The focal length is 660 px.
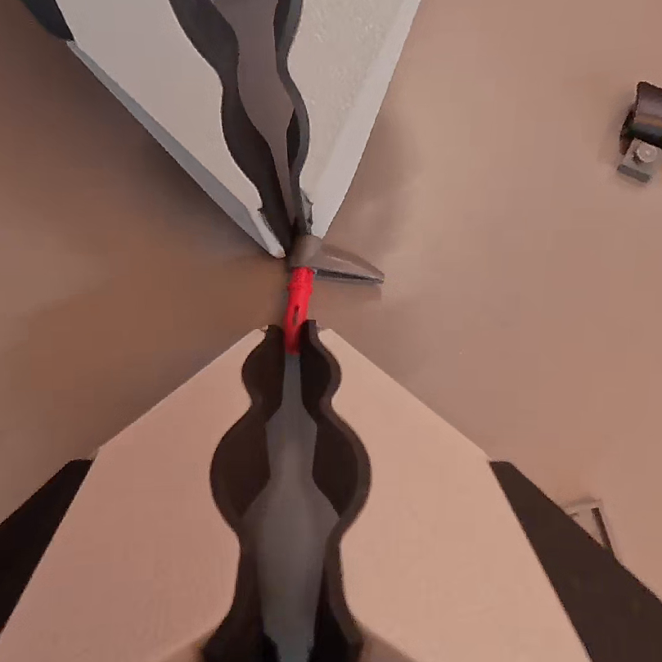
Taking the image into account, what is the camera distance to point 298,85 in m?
0.12

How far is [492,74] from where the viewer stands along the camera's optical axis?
18.1cm

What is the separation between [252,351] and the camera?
0.395 ft

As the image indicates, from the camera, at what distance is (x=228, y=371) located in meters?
0.11

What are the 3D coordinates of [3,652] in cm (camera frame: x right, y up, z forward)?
(-3.4, -3.3, 6.2)

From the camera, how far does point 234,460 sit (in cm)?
9.6

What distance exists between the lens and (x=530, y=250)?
0.17 meters

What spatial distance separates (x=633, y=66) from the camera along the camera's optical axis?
182 millimetres

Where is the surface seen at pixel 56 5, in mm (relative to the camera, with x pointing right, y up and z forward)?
(-45, 51, 109)

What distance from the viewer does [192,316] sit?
0.517 ft

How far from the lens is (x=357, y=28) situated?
116 mm

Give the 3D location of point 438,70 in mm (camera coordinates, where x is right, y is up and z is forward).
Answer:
(26, 66, 181)
